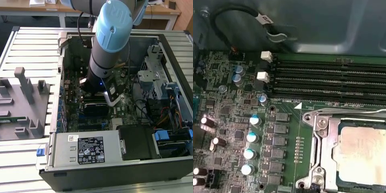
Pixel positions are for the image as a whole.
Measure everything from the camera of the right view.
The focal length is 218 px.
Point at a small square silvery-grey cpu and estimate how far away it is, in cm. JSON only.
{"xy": [363, 155], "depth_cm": 16.9}
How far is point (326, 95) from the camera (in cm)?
19.1
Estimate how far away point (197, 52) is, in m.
0.215
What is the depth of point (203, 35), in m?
0.176
